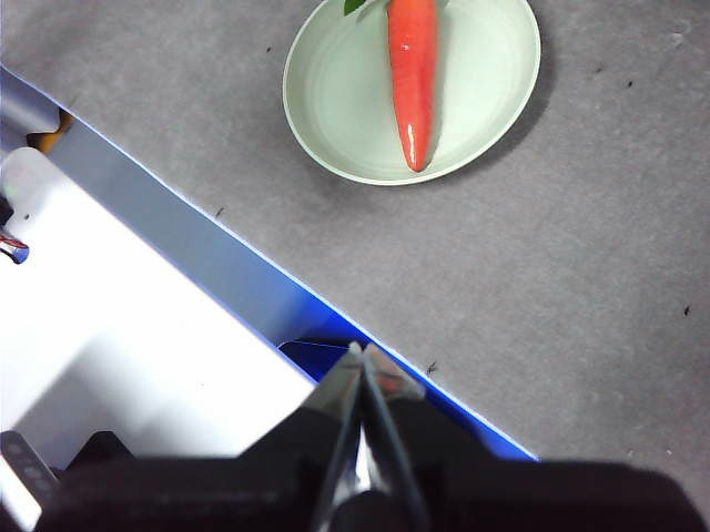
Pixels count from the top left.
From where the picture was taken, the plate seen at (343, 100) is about 41.6 cm away.
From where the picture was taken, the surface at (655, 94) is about 34.9 cm away.
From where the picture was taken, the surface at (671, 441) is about 29.4 cm away.
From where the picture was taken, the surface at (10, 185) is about 51.0 cm away.
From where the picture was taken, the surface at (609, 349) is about 31.5 cm away.
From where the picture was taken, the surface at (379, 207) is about 38.3 cm away.
